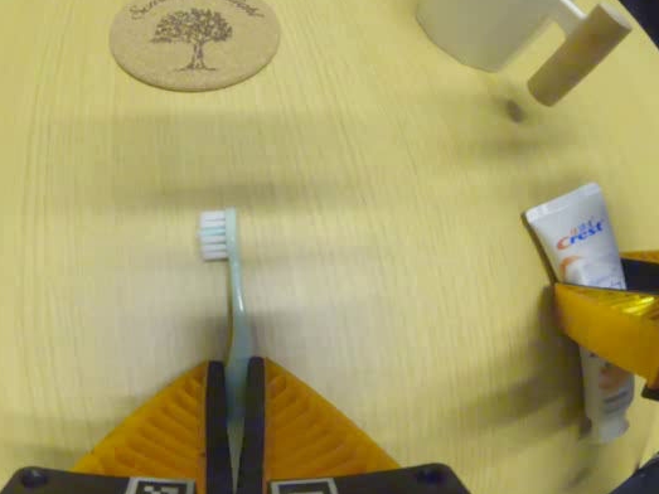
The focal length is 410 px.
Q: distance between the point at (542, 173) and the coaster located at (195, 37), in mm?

Roughly 224 mm.

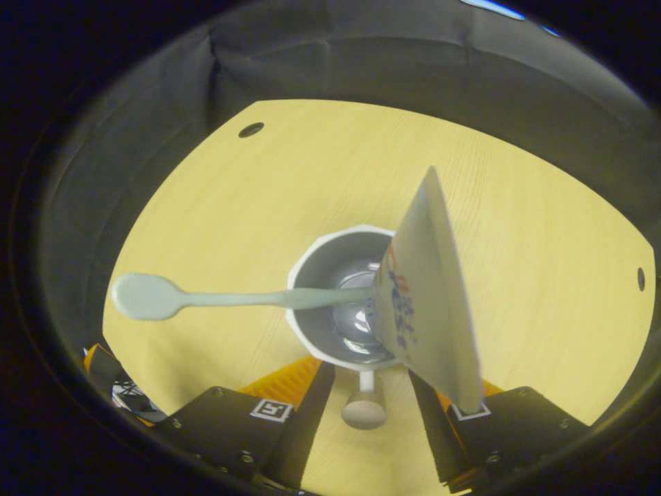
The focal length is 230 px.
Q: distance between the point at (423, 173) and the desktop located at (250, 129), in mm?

Roughly 336 mm.

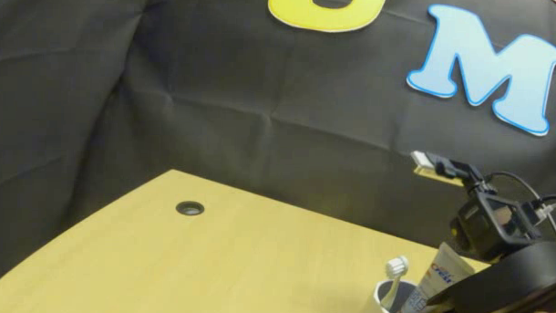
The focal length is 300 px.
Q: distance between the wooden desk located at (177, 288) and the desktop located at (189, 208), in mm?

Roughly 246 mm.

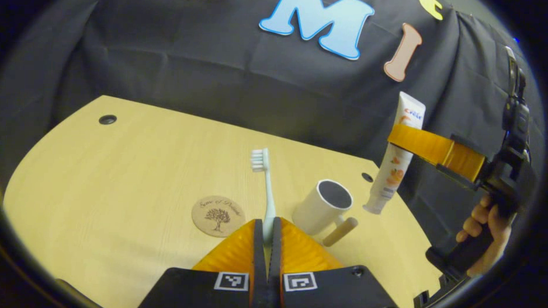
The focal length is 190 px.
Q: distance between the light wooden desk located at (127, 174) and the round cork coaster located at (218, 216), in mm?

Roughly 206 mm.

